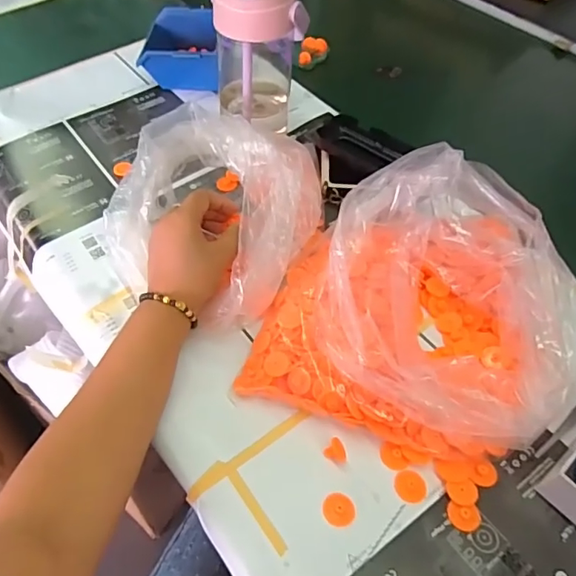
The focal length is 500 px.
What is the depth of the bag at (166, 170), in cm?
47.9
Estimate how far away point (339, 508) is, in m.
0.36
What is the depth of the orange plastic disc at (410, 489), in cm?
37.2
